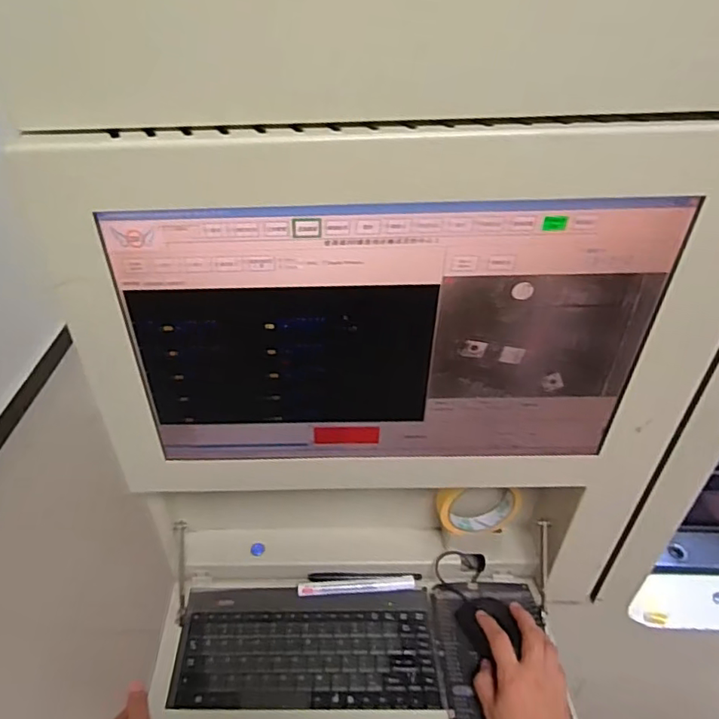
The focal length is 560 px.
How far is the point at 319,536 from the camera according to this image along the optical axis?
713 millimetres

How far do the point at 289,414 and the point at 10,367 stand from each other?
1627mm

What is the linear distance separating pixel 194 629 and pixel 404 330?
1.446 feet

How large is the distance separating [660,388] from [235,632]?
19.82 inches

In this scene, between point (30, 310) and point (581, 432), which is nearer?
point (581, 432)

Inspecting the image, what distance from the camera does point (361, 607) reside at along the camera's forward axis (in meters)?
0.664

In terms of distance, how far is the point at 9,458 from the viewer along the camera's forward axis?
5.640 feet

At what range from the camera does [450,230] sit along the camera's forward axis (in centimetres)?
39.6

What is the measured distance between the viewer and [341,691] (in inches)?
23.23

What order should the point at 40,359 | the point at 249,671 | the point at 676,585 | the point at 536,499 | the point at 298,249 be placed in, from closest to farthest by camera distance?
the point at 298,249 < the point at 249,671 < the point at 536,499 < the point at 676,585 < the point at 40,359

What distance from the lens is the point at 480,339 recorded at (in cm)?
45.7

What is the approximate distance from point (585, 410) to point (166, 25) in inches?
25.01

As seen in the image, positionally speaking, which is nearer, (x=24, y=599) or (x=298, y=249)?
(x=298, y=249)

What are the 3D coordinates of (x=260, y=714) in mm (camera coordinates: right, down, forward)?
(-105, 368, 581)

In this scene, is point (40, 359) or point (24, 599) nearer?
point (24, 599)

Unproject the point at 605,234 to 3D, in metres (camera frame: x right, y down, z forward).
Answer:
(0.168, -0.087, 0.404)

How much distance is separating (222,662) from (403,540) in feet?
0.842

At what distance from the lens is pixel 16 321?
1705 mm

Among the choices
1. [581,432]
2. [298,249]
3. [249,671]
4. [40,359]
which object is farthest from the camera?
[40,359]

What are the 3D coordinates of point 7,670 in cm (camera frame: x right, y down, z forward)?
(-101.0, 89.1, 154.0)

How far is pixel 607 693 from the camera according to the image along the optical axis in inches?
63.46

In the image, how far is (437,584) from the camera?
693mm

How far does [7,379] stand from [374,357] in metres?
1.716
